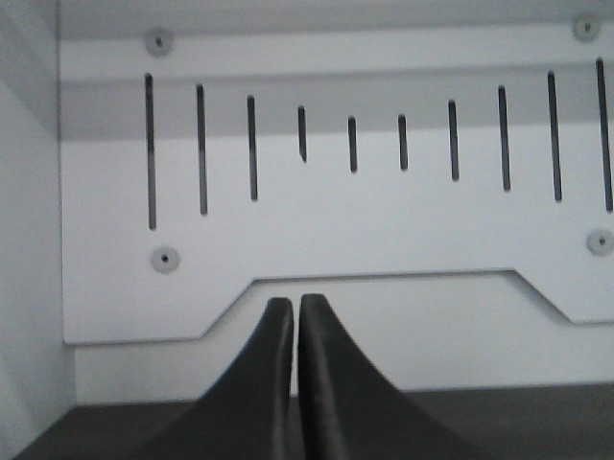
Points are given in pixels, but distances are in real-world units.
Distance between the spot at pixel x=97, y=347 and the spot at pixel x=369, y=342 please
Answer: approx. 541 mm
Compute the depth of the spot at pixel x=97, y=347 in camera coordinates.
Answer: approx. 946 mm
How far away does the spot at pixel x=490, y=269 sit from the point where this was shot?
Answer: approx. 931 mm
How far into the scene is the spot at pixel x=224, y=337, counting from the camera?
Answer: approx. 949 mm
